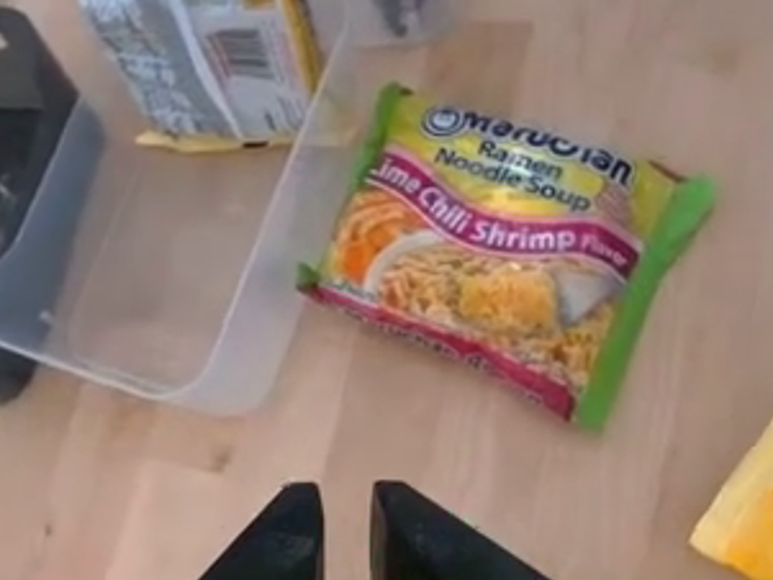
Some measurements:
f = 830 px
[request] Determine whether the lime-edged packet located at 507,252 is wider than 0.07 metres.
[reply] yes
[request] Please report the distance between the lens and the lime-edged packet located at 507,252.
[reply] 34.3 centimetres
